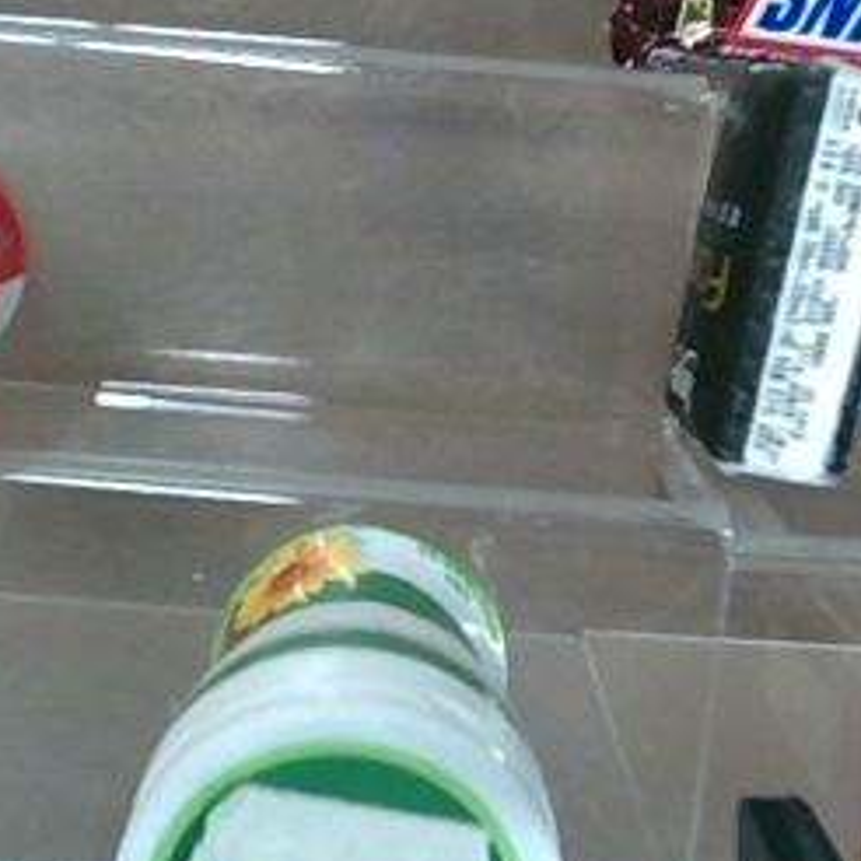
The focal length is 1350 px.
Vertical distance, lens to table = 38.1 centimeters
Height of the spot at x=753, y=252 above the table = 13.7 centimeters
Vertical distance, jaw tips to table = 23.4 centimeters
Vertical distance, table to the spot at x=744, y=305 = 13.8 centimeters
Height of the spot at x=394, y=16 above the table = 0.0 centimeters
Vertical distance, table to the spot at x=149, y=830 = 23.2 centimeters
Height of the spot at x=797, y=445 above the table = 14.2 centimeters
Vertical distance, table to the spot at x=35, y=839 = 14.5 centimeters
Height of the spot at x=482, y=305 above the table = 0.0 centimeters
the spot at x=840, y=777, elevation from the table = 14.1 centimeters
